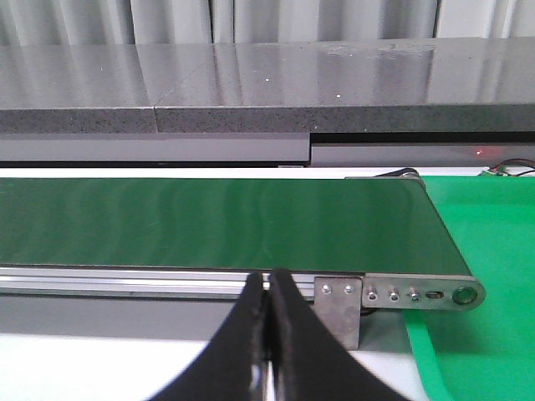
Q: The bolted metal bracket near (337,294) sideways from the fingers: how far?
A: Close to 0.047 metres right.
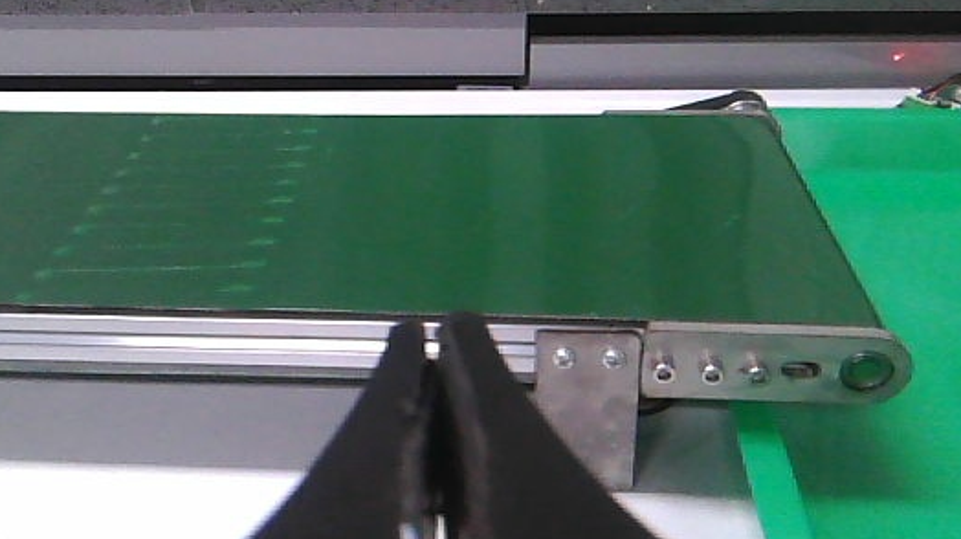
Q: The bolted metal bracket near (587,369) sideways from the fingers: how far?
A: Close to 0.047 metres right.
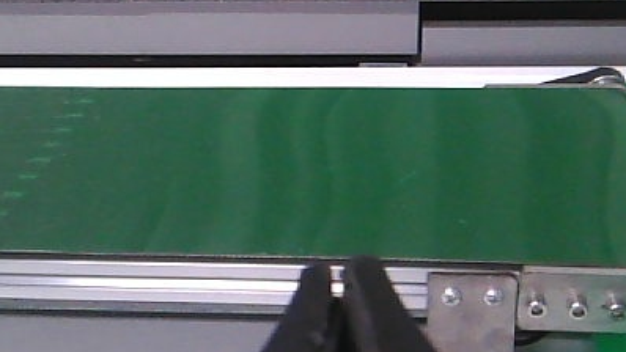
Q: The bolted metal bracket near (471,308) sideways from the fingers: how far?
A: Close to 0.047 metres right.
